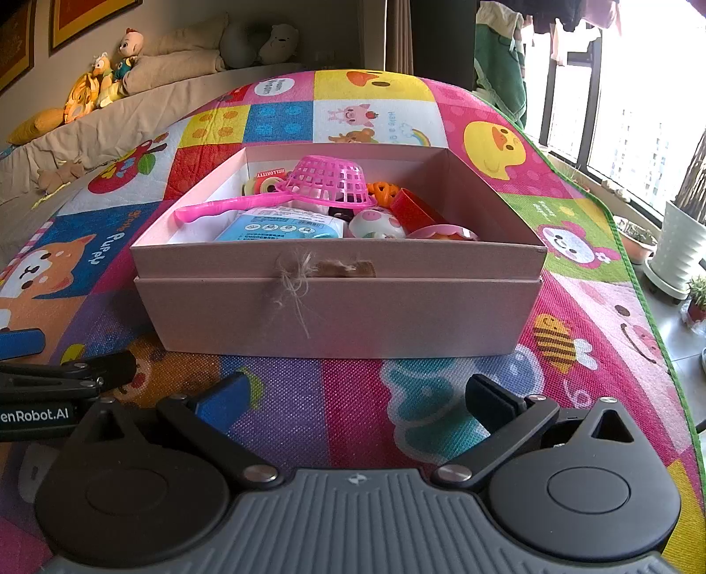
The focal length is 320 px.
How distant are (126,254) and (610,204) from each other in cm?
246.4

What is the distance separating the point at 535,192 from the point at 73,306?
57.7 cm

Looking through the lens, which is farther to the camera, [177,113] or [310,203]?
[177,113]

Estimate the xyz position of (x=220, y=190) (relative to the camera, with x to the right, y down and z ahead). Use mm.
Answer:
(-107, -85, 235)

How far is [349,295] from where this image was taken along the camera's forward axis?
0.456 feet

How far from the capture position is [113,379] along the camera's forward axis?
127mm

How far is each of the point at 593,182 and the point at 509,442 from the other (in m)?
2.57

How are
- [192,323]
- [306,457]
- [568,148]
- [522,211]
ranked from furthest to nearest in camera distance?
[568,148] → [522,211] → [192,323] → [306,457]

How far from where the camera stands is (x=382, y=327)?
0.15 meters

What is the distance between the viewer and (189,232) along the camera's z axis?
0.19 metres

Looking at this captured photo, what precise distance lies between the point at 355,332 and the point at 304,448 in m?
0.06

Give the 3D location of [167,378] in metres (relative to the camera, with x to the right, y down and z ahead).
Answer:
(-0.102, 0.043, 0.153)

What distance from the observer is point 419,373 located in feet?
0.53

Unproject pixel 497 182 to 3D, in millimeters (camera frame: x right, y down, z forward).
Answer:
(205, -169, 428)

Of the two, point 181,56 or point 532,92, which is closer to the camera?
point 181,56

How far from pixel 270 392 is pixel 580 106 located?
3.02 metres

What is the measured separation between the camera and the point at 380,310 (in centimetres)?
14.4

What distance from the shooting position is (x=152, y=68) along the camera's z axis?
88.1 centimetres

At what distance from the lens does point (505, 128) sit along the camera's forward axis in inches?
18.34

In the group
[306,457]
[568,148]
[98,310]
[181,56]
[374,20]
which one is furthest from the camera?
[568,148]

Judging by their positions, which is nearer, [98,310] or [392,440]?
[392,440]

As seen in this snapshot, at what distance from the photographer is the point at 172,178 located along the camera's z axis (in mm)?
370

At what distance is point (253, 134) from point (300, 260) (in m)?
0.38
